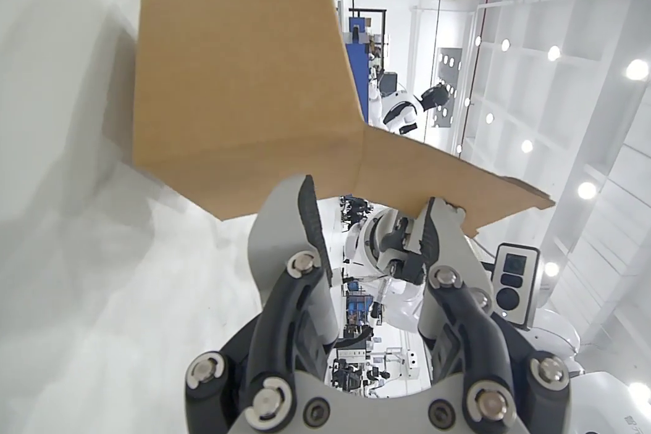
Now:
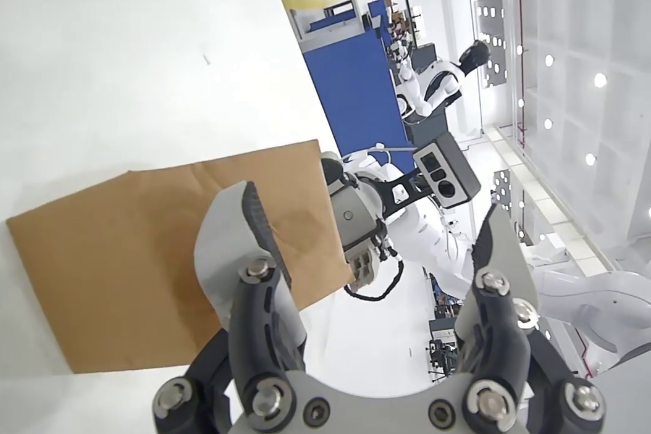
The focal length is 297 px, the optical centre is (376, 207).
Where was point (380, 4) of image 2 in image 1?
[360, 21]
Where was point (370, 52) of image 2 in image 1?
[353, 64]
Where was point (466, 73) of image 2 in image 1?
[424, 108]
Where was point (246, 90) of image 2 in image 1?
hidden
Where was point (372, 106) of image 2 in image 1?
hidden
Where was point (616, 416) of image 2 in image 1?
out of view
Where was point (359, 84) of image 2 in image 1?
hidden
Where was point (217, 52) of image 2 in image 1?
hidden
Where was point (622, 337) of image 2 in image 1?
hidden
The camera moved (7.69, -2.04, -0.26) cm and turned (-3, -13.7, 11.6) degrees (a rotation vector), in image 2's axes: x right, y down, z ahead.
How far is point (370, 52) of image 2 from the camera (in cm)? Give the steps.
In image 1: (353, 64)
Lens distortion: small
With the camera's turn undone = (353, 64) rotated by (3, 13.7, -11.6) degrees = (393, 45)
Parallax in x = 393 - 370 = 23 px
Pixels from centre = 393 - 376 = 17 px
Depth = (focal length * move right - pixels from centre * move ahead) / parallax = (297 * 7.69 - 17 * (-0.26)) / 23 = (2283.93 - (-4.42)) / 23 = 2288.35 / 23 = 99.5 cm
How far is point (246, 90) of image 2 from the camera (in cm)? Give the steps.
In image 1: hidden, so can't triangulate
Estimated depth ~ 33.7 cm
